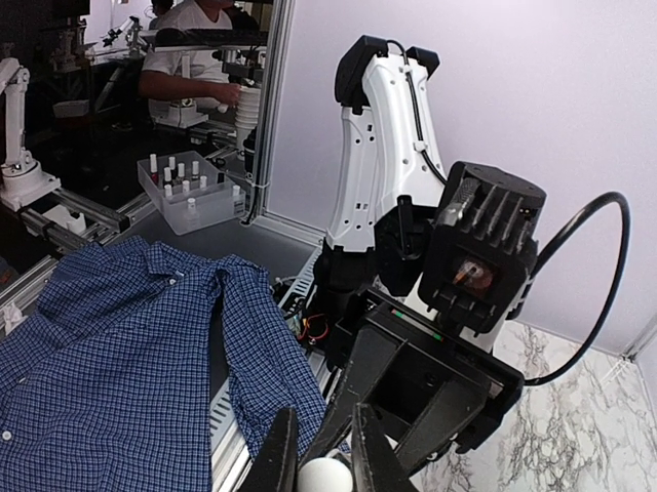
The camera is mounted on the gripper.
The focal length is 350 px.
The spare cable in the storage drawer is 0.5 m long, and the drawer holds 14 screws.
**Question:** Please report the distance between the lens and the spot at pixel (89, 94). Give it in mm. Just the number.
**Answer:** 2345

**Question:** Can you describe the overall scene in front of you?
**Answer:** A blue checked shirt is spread out on the left, beside a white and black robot arm with a black gripper. Behind the shirt is a clear plastic bin of small bottles, and a person in a white top is in the background near more robot arms. A pale wall and a marble-patterned surface are on the right.

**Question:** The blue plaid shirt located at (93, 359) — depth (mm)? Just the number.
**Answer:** 373

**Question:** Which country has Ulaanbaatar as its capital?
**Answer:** Mongolia

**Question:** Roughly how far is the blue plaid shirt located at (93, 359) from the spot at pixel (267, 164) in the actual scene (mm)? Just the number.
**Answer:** 523

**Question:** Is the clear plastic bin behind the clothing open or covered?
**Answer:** Open

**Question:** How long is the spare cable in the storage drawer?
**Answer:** The spare cable is 0.5 m long.

